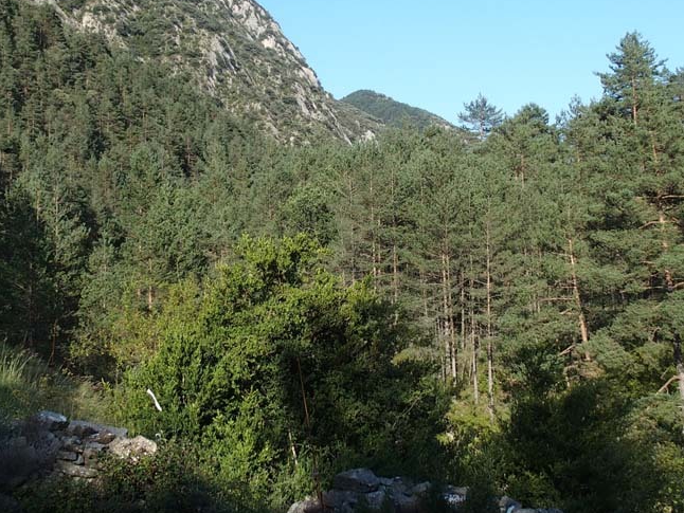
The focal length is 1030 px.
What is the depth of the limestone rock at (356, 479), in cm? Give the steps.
Edges: (333, 479), (380, 482)
Physical span: about 35.3 cm
Apparent span = sqrt((380 - 333)^2 + (482 - 479)^2) = 47 px
Distance from the camera = focal length * physical span / apparent span = 1030 * 35.3 / 47 = 773.6 cm
